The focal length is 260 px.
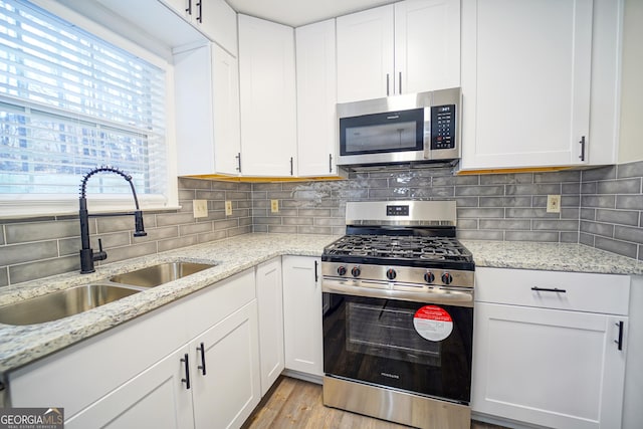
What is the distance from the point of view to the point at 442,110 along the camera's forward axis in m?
1.54

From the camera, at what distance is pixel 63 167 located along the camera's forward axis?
3.84 feet

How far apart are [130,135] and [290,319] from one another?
1451 millimetres

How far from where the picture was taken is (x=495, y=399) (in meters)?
1.37

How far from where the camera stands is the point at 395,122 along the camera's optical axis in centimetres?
163

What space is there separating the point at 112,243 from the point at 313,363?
1353mm

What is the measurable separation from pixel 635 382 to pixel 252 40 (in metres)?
2.75

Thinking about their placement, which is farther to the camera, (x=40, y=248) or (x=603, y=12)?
(x=603, y=12)

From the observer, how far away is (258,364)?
1477 millimetres

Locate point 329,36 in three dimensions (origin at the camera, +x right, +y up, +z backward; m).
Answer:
(0.05, 1.23, -1.79)

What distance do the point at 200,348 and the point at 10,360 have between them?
0.59 metres

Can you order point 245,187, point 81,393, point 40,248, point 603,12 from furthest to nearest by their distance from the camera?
point 245,187, point 603,12, point 40,248, point 81,393

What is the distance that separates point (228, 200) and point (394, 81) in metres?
1.52

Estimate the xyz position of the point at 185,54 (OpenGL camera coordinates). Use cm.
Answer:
(-84, 99, -161)

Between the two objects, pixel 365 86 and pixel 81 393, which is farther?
pixel 365 86

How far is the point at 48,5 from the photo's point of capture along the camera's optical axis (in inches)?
43.1

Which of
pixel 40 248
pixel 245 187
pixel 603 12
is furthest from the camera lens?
pixel 245 187

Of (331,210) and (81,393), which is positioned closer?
(81,393)

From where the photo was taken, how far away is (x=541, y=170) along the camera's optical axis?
5.42 ft

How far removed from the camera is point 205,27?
1469 mm

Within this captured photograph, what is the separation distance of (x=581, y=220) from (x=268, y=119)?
2174 mm

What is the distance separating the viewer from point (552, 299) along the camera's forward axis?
1.25m

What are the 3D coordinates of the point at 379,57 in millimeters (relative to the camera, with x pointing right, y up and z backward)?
(374, 1015, -1682)
